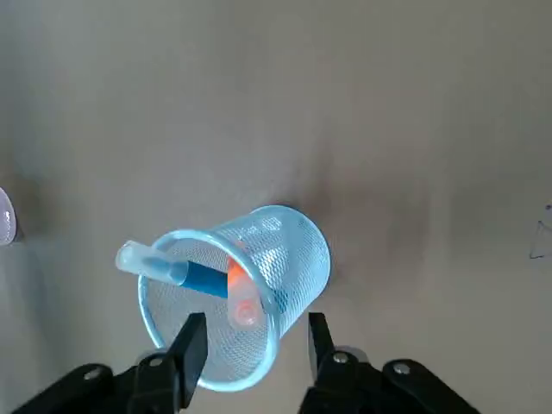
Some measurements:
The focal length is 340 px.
Is pixel (199,153) less than 10 cm away from where the picture was taken? True or false?
=> False.
What depth does the camera see the blue pen at?
=> Approx. 17.2 cm.
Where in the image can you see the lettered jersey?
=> Not visible.
Check whether the distance from the camera to the blue cup @ (297,258) exceeds 10 cm. True or false?
=> True.
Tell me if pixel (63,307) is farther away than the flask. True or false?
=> No flask in view.
